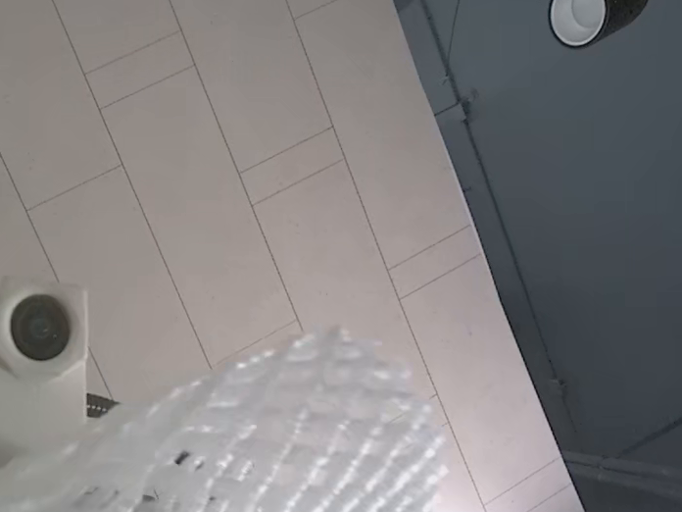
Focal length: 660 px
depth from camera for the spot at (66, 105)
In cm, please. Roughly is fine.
66 cm.

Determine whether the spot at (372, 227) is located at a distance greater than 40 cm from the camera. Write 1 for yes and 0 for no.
1

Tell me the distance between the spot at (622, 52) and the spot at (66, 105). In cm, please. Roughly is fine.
203 cm.

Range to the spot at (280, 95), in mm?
763 mm.

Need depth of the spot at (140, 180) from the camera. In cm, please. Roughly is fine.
69 cm.

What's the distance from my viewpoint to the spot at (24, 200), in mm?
637 mm.

